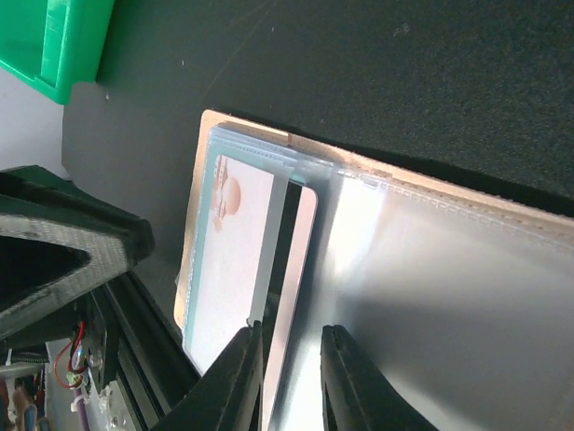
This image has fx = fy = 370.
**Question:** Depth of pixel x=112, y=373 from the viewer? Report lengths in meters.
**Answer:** Maybe 0.279 m.

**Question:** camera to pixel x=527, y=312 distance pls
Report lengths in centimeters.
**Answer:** Approximately 6.6 cm.

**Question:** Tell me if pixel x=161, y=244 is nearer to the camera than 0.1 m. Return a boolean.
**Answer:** false

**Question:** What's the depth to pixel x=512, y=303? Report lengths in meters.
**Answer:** The depth is 0.067 m.

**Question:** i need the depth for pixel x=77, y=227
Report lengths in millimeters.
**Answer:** It's about 135 mm away.

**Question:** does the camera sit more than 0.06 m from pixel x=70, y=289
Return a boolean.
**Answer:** true

